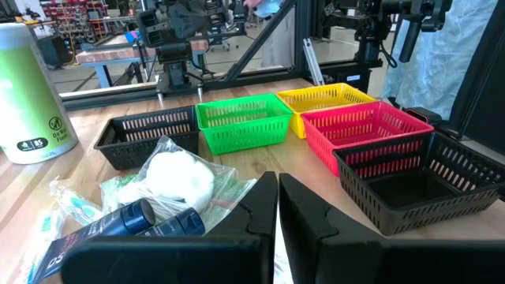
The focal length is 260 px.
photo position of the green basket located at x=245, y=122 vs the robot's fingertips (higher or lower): Higher.
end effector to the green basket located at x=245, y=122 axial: 29.2 cm.
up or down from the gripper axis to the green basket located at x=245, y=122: Down.
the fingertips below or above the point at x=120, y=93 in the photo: Below.
